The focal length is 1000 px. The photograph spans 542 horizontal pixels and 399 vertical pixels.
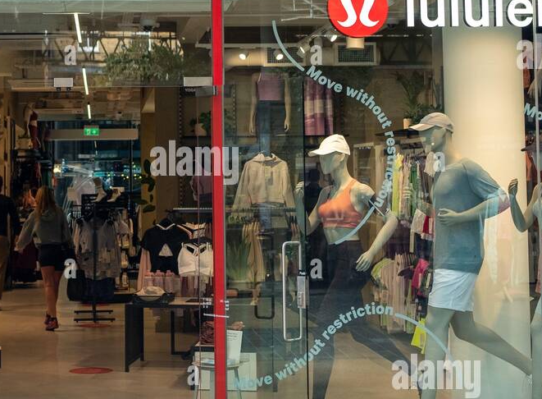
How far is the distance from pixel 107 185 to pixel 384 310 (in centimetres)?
1030

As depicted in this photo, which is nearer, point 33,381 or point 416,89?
point 416,89

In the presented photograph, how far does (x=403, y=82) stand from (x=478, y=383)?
171 centimetres

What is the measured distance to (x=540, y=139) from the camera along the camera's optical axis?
18.7 feet

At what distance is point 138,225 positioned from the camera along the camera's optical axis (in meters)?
14.4

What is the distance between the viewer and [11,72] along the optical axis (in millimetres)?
7642

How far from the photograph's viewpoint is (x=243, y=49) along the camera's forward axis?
5.47 metres

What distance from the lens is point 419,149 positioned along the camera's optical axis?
218 inches

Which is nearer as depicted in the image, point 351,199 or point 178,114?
point 351,199

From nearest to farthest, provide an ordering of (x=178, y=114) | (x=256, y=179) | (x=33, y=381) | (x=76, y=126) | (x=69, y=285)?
(x=256, y=179)
(x=33, y=381)
(x=178, y=114)
(x=69, y=285)
(x=76, y=126)

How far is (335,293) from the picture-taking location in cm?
552

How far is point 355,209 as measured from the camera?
5552 mm

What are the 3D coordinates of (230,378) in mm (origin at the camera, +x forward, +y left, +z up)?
(5411, 224, -970)

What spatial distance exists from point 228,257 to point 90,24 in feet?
5.05

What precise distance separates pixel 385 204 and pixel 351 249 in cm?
32

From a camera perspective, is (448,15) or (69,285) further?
(69,285)

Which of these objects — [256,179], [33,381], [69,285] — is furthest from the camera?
[69,285]

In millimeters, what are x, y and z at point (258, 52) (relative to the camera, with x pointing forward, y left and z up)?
(5489, 69, 810)

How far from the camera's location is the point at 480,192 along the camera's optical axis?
5673 mm

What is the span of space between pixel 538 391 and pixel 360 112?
1.84 meters

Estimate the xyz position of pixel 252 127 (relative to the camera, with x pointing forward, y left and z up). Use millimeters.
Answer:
(5454, 100, 392)

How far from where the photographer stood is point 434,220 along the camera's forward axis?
18.4 feet

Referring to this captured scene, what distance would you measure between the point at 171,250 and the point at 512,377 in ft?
13.0
